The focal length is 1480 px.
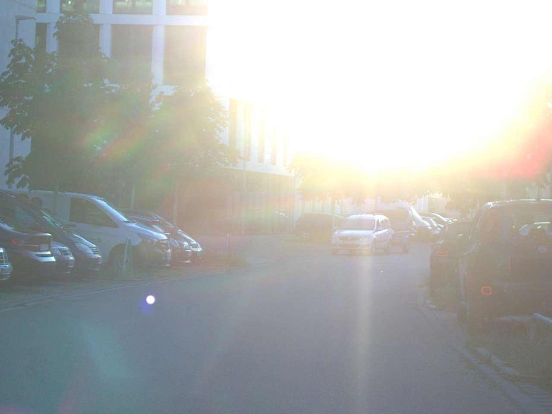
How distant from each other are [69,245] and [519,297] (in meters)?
13.6

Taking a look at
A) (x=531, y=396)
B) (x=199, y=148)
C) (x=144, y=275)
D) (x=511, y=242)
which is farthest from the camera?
(x=199, y=148)

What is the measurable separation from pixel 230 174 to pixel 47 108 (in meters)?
11.4

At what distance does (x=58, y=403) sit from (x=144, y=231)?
24.3 metres

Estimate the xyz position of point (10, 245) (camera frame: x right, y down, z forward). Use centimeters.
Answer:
(-422, 60, 2345)

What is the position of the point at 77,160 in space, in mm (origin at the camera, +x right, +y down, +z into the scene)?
(-4340, -1018, 32373)

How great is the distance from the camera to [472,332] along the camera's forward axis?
1779 cm

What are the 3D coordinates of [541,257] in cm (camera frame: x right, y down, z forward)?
(292, 55, 1643)

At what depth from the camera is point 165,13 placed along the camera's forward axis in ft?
238

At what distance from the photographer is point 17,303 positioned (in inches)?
883

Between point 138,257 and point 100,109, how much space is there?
4.18 m

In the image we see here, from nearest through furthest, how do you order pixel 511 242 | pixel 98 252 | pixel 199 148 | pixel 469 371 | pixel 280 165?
pixel 469 371 < pixel 511 242 < pixel 98 252 < pixel 199 148 < pixel 280 165

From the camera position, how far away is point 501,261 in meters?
16.4

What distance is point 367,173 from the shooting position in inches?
2780

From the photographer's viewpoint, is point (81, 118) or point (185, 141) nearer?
point (81, 118)

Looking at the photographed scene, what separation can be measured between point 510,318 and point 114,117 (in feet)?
56.2

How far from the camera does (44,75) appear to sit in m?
33.4

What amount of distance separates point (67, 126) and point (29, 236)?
6790 mm

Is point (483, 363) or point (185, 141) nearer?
point (483, 363)

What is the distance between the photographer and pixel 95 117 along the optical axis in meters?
32.7

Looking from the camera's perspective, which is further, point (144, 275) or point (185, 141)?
point (185, 141)

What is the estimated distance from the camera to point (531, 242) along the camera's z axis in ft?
54.3

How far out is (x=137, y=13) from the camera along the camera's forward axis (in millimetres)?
72544
